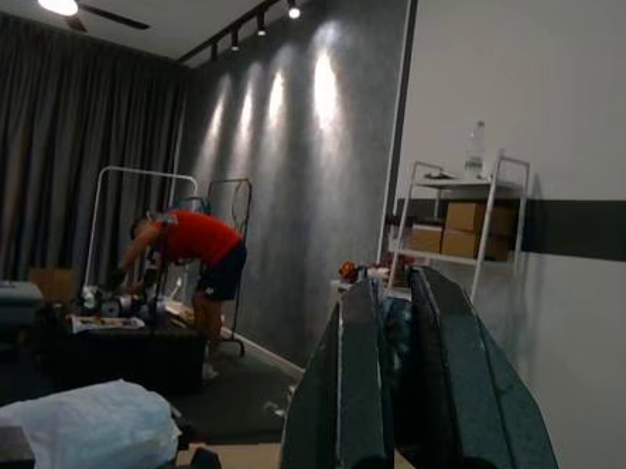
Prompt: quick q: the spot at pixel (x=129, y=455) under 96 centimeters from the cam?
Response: yes

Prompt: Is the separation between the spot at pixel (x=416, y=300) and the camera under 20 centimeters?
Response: yes

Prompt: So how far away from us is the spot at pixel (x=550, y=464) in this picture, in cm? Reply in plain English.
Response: I'd say 6.7 centimeters.

